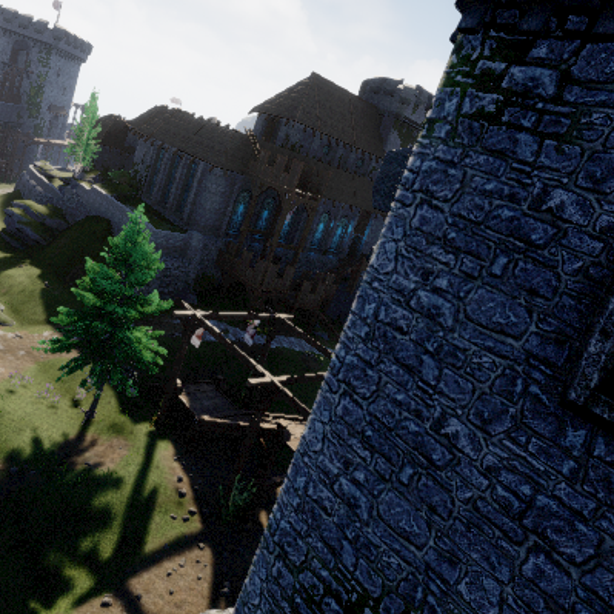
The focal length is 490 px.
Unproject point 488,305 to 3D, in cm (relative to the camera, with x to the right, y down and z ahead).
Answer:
(263, -7, 744)

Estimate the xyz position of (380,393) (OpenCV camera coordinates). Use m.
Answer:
(1.22, 1.40, 8.63)

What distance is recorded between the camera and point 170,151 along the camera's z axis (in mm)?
43680

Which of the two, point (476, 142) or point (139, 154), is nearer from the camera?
point (476, 142)

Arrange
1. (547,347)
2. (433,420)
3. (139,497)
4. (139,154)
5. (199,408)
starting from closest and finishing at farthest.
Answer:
(547,347) < (433,420) < (139,497) < (199,408) < (139,154)

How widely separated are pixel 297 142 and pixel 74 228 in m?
22.8

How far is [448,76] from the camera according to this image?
314 inches

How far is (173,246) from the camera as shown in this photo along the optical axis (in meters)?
38.5

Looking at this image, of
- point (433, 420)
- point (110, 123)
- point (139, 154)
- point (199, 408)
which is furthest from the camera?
point (110, 123)

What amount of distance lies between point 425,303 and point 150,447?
65.3 feet

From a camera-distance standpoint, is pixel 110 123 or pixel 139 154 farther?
pixel 110 123

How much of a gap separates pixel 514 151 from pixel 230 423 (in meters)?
19.4

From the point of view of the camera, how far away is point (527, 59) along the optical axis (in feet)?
23.2

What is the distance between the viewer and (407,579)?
8.27 m

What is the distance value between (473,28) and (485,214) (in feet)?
9.57

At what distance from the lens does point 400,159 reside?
14.9 metres

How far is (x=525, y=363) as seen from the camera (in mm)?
7105

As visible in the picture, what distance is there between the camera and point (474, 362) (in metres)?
7.57

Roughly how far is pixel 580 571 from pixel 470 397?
233cm

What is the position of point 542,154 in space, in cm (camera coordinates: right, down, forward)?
(327, -216, 695)

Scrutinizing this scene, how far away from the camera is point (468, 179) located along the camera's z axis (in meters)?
7.65

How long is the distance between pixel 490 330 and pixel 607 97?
3428mm

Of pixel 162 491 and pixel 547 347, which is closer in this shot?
pixel 547 347
